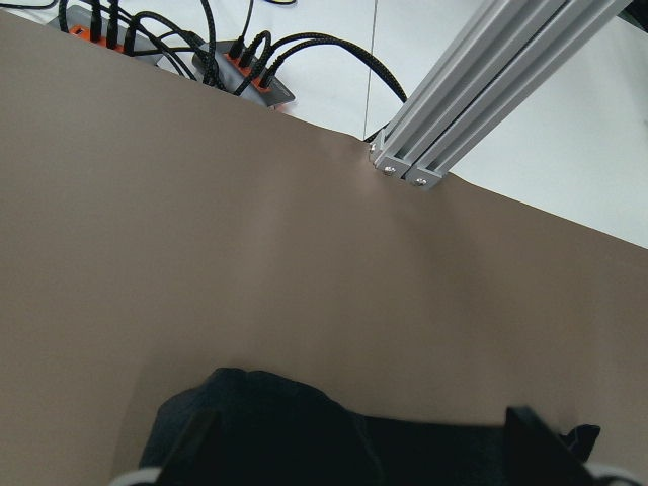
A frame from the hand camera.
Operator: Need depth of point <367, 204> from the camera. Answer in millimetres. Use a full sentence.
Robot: Point <367, 204> lies at roughly 415 mm from the camera.
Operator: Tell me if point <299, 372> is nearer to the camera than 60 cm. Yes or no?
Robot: yes
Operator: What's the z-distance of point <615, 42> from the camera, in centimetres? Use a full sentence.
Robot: Seen from the camera, point <615, 42> lies at a depth of 106.1 cm.
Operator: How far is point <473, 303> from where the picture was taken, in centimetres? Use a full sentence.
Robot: Measured from the camera, point <473, 303> is 41.4 cm away.
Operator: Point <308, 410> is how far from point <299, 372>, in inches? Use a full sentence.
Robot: The 3D distance between point <299, 372> and point <308, 410> comes to 1.2 in.
